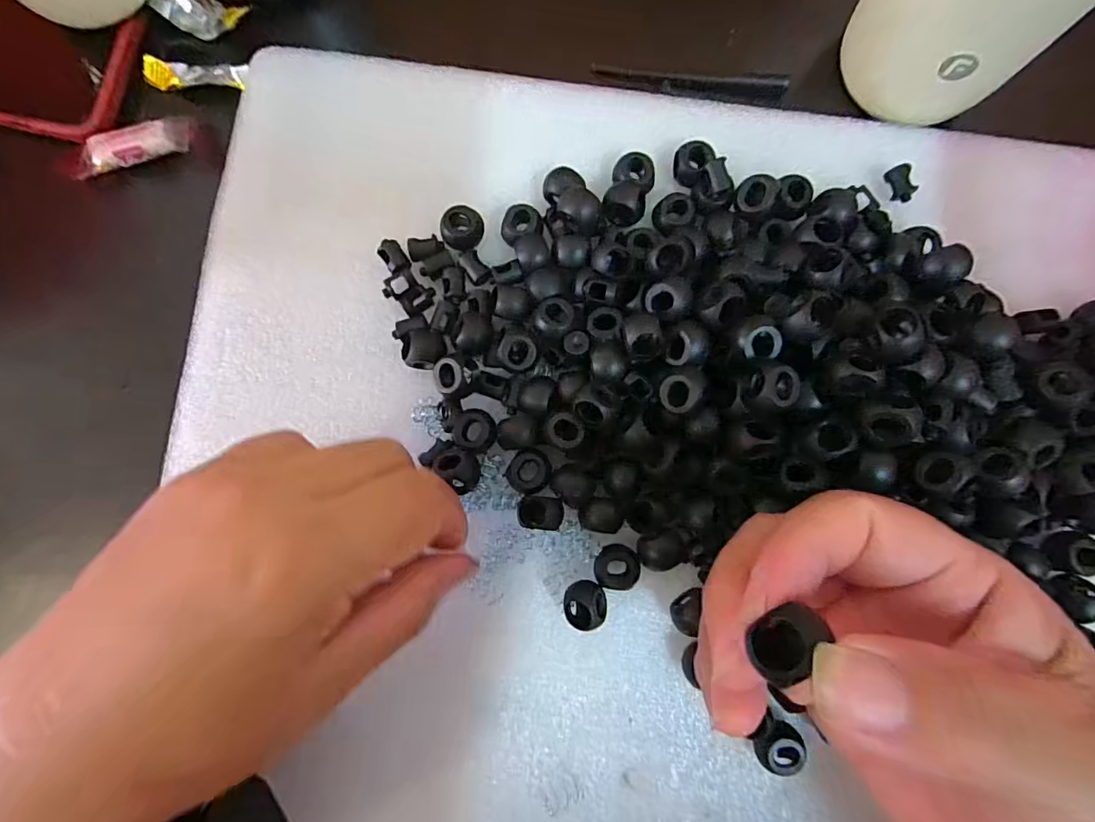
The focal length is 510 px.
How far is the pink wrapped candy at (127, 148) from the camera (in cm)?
23.1
